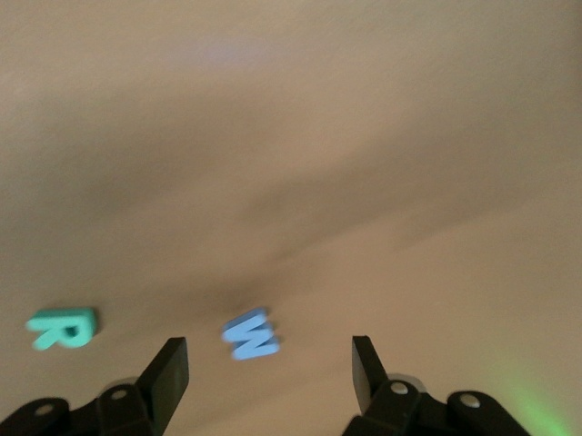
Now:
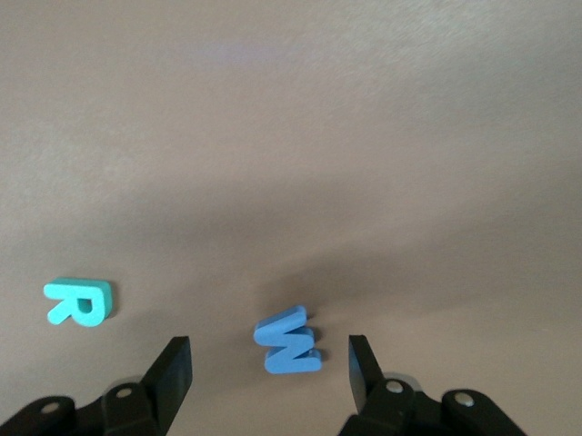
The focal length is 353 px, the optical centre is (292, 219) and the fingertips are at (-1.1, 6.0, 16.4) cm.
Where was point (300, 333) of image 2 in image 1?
[262, 328]
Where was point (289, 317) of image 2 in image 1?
[251, 318]
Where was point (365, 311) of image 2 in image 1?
[310, 304]
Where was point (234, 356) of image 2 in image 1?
[206, 351]
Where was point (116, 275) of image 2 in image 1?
[96, 302]
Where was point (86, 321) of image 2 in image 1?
[72, 343]
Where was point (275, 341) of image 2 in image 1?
[241, 337]
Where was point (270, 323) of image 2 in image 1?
[237, 325]
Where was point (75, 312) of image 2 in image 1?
[60, 338]
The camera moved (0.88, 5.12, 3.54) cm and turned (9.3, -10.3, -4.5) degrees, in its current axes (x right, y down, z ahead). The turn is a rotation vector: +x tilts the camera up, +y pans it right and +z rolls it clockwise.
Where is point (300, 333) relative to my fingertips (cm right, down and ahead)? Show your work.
Same point in image 1: (262, 328)
Lens distortion: small
With the camera's turn undone = (262, 328) rotated by (-9.3, 10.3, 4.5) degrees = (314, 394)
Shift in y = 394 − 333 = 61 px
Pixels from centre = 394 − 219 = 175 px
Depth = (focal length × move down − pixels from centre × move ahead) / shift = (353 × 5.12 − 175 × 3.54) / 61 = (1807.36 − 619.5) / 61 = 1187.86 / 61 = 19.5 cm
Right of the camera = (x − centre x) × depth / focal length = (300 − 292) × 19.5 / 353 = 0.4 cm
Down from the camera = (y − centre y) × depth / focal length = (333 − 219) × 19.5 / 353 = 6.3 cm
From the fingertips = (right, down, depth) − fingertips = (0.4, 6.3, 19.5) − (-1.1, 6.0, 16.4) = (1.5, 0.3, 3.1) cm
If I closed now, would that point be between the fingertips? no
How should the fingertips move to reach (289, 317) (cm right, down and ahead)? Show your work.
Same point in image 1: (251, 318)
Lens distortion: small
With the camera's turn undone = (251, 318) rotated by (-9.3, 10.3, 4.5) degrees = (304, 381)
Shift in y = 381 − 317 = 64 px
Pixels from centre = 381 − 219 = 162 px
Depth = (focal length × move down − pixels from centre × move ahead) / shift = (353 × 5.12 − 162 × 3.54) / 64 = (1807.36 − 573.48) / 64 = 1233.88 / 64 = 19.3 cm
Right of the camera = (x − centre x) × depth / focal length = (289 − 292) × 19.3 / 353 = -0.2 cm
Down from the camera = (y − centre y) × depth / focal length = (317 − 219) × 19.3 / 353 = 5.4 cm
From the fingertips = (right, down, depth) − fingertips = (-0.2, 5.4, 19.3) − (-1.1, 6.0, 16.4) = (0.9, -0.6, 2.9) cm
If I closed now, would that point be between the fingertips? no
